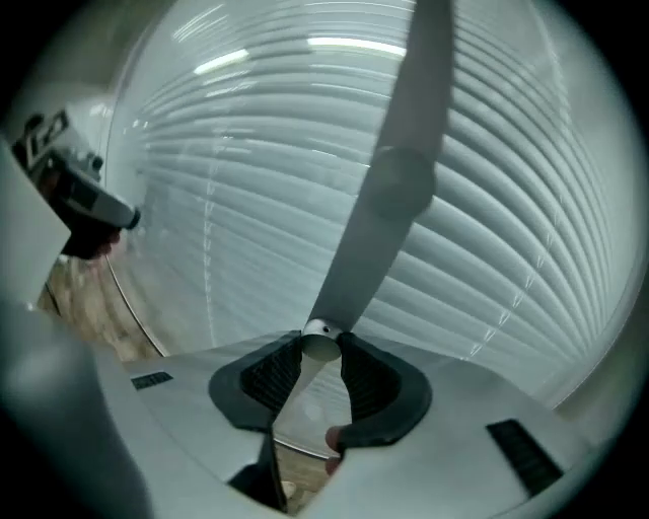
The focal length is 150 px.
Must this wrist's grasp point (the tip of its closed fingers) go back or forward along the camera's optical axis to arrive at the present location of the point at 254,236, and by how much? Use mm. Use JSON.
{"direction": "forward", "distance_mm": 31}

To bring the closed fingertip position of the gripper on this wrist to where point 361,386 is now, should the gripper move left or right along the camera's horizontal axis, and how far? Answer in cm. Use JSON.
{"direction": "right", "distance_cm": 3.0}

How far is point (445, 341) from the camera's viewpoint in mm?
108

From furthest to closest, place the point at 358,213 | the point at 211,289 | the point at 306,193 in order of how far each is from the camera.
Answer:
the point at 211,289, the point at 306,193, the point at 358,213

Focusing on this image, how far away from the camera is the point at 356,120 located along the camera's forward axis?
84mm

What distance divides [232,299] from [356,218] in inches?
6.94

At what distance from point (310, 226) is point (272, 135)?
8.5 centimetres

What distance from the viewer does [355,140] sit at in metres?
0.09

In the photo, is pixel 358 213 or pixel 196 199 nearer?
pixel 358 213

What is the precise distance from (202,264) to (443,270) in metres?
0.26

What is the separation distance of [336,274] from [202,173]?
0.603 feet

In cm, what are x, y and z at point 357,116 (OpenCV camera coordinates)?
(2.4, -9.8, 8.2)

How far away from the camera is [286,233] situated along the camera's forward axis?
0.415 ft

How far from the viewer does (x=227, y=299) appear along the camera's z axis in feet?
0.58

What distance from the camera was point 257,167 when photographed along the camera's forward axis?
0.381 feet

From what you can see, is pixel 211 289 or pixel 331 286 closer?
pixel 331 286

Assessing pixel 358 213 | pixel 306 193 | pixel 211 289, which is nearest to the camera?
pixel 358 213

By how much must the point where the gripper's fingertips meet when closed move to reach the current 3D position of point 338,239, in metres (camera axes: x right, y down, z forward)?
(0.019, -0.066, 0.008)

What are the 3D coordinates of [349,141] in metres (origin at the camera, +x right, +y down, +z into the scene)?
(0.019, -0.080, 0.091)

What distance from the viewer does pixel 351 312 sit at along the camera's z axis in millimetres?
102

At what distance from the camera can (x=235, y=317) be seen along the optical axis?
183mm

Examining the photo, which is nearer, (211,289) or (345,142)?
(345,142)

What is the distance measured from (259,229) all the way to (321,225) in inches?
2.38

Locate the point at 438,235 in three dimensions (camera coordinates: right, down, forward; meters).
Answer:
(0.077, -0.014, 0.087)

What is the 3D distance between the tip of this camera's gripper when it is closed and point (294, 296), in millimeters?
44

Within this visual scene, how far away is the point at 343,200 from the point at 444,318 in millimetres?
126

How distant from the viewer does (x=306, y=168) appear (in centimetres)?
10.6
